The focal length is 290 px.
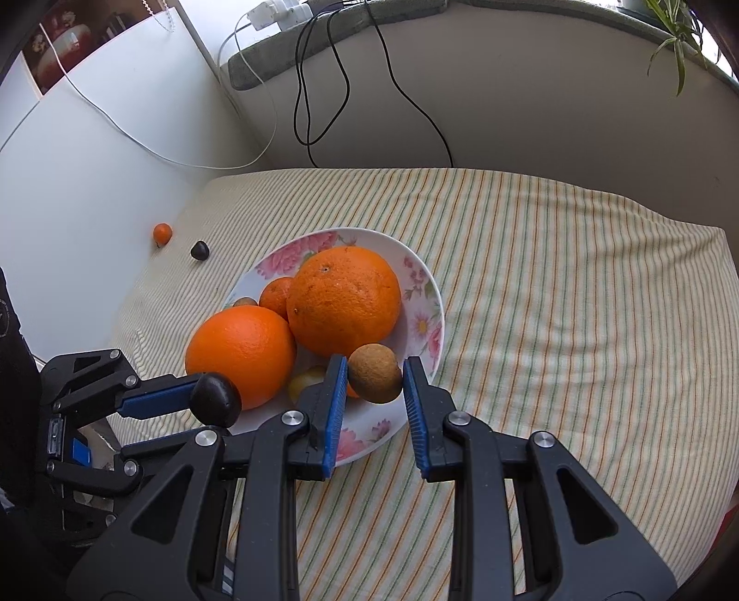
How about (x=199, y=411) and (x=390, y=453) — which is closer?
(x=199, y=411)

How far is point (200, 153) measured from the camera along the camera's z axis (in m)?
0.44

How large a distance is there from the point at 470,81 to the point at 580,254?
0.878ft

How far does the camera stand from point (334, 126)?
1.398ft

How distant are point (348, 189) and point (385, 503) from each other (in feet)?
0.96

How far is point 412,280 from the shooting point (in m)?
0.19

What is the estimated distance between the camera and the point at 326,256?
0.17 metres

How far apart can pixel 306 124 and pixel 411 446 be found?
19.41 inches

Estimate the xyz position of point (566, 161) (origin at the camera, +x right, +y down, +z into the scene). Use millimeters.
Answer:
(285, -191, 311)

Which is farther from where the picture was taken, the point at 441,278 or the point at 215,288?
the point at 215,288

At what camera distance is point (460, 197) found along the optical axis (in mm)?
247

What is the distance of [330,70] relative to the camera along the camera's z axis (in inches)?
12.83

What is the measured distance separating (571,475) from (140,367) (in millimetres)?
401

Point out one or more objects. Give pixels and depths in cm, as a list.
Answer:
- striped cloth [554, 258]: 18.8 cm

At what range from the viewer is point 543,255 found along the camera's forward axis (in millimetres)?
193

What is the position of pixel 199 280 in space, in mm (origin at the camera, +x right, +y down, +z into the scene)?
(-214, -14, 307)

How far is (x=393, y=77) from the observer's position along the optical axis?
312mm

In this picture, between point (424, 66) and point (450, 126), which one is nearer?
point (424, 66)
